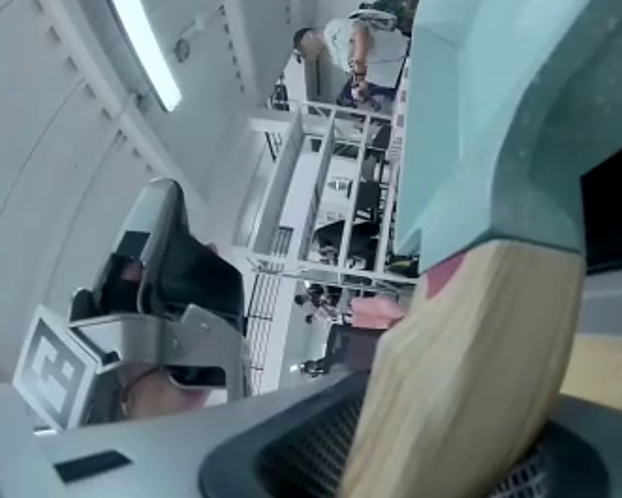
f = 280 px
Along the viewing direction, how far away is the spot at pixel (194, 141)?
(1) 3.37 m
(2) 6.82 m
1
Along the viewing direction, how far away is the spot at pixel (357, 36)?
(1) 4.68 m
(2) 3.33 m
(3) 2.37 m
(4) 1.69 m
4
Along the viewing direction, how far away is the spot at pixel (329, 47)?
(1) 1.93 m
(2) 1.16 m
(3) 0.43 m
(4) 0.70 m
1
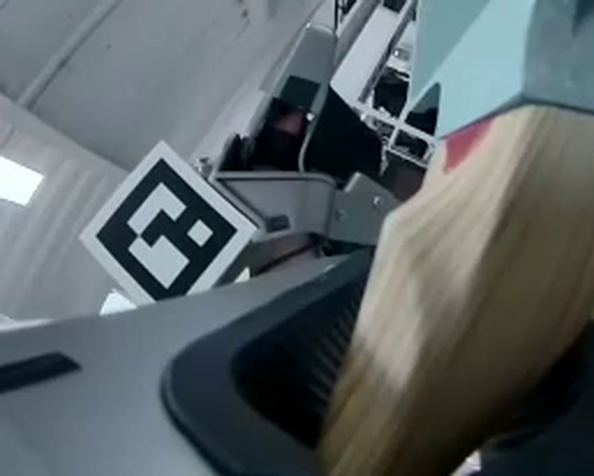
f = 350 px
Along the viewing direction, how far away is the spot at pixel (197, 82)?
(1) 11.00 m
(2) 4.97 m
(3) 7.39 m
(4) 3.34 m
4
Along the viewing direction, how far away is the spot at pixel (146, 26)?
(1) 2.32 m
(2) 3.28 m
1
Along the viewing direction, how far away is the spot at pixel (315, 75)?
(1) 0.61 m
(2) 0.19 m
(3) 0.28 m
(4) 0.42 m
2
